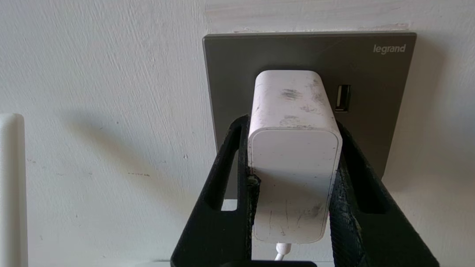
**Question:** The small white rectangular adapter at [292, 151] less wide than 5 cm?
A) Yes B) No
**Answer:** A) Yes

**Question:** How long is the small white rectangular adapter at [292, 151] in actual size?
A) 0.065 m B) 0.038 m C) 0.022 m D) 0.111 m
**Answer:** A) 0.065 m

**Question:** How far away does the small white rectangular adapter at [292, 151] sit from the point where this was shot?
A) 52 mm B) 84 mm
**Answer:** B) 84 mm

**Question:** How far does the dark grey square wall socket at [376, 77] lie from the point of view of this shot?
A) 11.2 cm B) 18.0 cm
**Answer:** A) 11.2 cm

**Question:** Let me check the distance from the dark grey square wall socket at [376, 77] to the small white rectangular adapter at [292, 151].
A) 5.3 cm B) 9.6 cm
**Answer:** A) 5.3 cm

